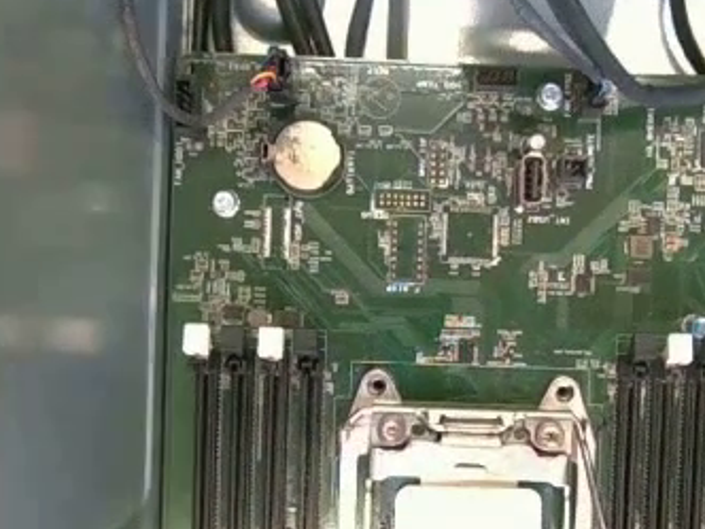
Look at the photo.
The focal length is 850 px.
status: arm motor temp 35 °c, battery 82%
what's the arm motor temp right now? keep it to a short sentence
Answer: the arm motor temp is 35 °c.
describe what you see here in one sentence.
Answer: a green circuit board with a round coin battery, a metal cpu socket, black memory slots with some white clips, and dark cables along the top.
How far away from the viewer does the surface at 652,73 sit? Use millimetres.
Answer: 261
Tell me the distance between the cpu cover seen at 461,440 and the surface at 147,332. Use millimetres.
Answer: 96
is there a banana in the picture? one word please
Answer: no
How far off is the cpu cover seen at 461,440 from whoever took this picture? Use millimetres.
Answer: 241
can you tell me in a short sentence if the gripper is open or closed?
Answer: i can't tell, since no gripper jaws are clearly visible in the picture.
Please tell me the depth of the surface at 695,175 as seen from the camera. Use millimetres.
Answer: 247
